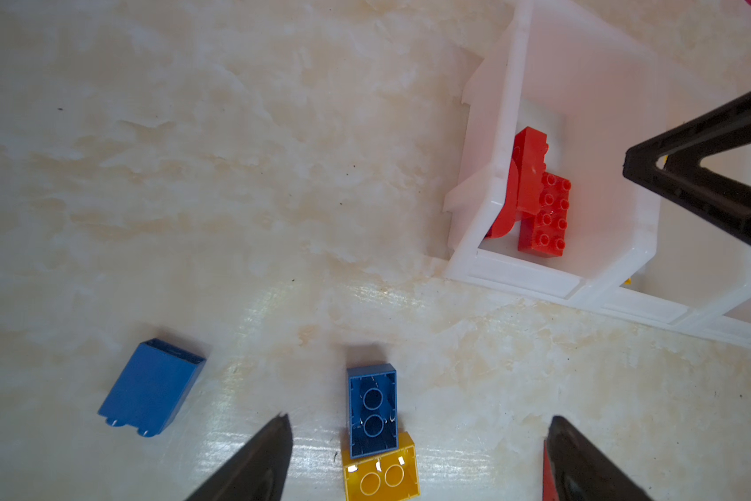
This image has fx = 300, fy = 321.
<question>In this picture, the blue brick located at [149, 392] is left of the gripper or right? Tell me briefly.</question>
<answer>Should be left.</answer>
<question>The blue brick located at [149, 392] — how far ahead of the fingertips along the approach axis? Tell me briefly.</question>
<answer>The blue brick located at [149, 392]: 5.7 cm.</answer>
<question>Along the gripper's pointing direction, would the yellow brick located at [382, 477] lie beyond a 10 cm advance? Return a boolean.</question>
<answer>false</answer>
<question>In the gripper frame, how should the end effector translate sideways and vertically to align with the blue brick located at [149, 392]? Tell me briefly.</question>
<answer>Move 14.9 cm left and 4.8 cm down.</answer>
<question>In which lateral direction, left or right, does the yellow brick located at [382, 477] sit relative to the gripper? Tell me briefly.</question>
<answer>The answer is left.</answer>
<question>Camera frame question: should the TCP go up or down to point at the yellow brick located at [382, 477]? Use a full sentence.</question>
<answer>It has to go down to point at the yellow brick located at [382, 477].</answer>
